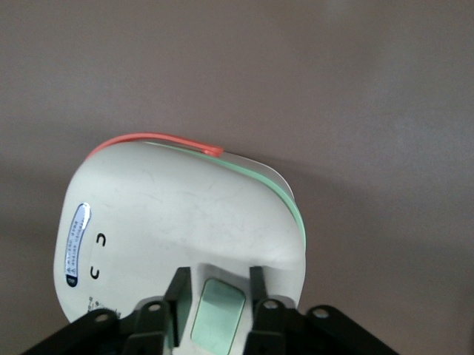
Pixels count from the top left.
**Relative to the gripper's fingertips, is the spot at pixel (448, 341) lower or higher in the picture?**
lower

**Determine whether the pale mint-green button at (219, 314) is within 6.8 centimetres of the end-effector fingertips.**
yes

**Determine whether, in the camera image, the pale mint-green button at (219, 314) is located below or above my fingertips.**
below

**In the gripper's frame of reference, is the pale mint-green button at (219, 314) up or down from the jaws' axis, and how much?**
4.2 centimetres down

